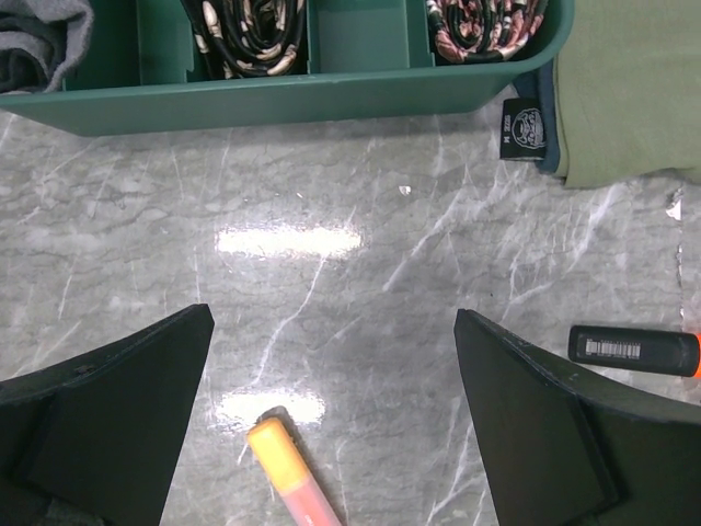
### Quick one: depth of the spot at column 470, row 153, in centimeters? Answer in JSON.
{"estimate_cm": 28.0}

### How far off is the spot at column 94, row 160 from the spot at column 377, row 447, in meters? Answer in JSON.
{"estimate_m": 0.268}

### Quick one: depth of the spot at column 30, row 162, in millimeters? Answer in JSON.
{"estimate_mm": 285}

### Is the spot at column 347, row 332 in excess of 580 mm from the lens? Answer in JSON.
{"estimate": false}

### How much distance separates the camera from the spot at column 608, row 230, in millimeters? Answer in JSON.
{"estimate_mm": 278}

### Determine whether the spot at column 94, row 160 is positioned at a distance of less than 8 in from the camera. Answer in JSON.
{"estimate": false}

